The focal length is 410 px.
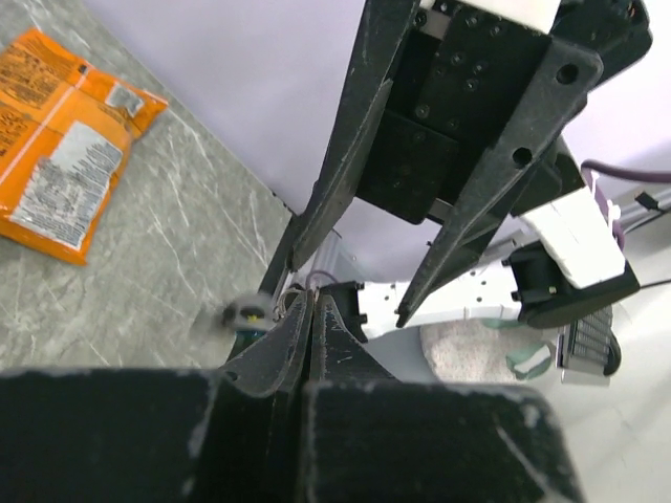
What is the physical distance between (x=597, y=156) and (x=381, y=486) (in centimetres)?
76.3

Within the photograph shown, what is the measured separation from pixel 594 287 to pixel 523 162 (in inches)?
13.79

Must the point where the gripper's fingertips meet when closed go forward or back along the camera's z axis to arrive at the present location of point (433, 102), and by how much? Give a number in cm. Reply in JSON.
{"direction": "forward", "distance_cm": 2.9}

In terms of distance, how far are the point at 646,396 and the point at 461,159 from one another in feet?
4.587

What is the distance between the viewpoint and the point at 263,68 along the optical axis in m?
0.647

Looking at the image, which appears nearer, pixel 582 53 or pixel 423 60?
pixel 582 53

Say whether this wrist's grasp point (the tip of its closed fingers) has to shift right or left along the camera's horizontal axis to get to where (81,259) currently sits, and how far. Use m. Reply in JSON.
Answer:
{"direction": "left", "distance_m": 0.251}

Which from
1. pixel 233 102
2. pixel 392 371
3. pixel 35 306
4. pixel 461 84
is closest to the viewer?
pixel 461 84

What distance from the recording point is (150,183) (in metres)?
0.554

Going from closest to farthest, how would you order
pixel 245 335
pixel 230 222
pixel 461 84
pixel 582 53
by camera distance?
pixel 582 53 < pixel 461 84 < pixel 245 335 < pixel 230 222

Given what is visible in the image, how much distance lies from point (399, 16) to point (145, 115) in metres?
0.477

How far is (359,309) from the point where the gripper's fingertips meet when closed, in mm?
383

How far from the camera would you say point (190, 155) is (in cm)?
63.2

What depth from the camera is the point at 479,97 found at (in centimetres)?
17.2

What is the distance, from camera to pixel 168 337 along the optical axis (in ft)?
1.589

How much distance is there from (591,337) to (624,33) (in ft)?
2.098

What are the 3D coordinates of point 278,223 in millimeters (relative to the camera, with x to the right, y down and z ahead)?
(-99, -54, 729)

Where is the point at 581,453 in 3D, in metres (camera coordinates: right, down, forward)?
(0.877, 0.707, 1.440)

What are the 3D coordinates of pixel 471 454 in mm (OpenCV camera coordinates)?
(10, 15, 31)

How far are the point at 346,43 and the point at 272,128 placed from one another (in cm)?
19.2

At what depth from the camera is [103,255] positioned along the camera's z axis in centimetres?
46.4

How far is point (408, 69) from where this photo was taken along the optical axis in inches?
7.06

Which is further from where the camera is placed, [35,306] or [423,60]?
[35,306]

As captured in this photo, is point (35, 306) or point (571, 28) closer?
point (571, 28)

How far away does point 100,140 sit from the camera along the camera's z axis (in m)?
0.474

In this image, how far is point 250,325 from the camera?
0.568 meters

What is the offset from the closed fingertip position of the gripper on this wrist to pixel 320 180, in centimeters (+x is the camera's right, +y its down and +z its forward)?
(0.0, -4.7, 1.4)
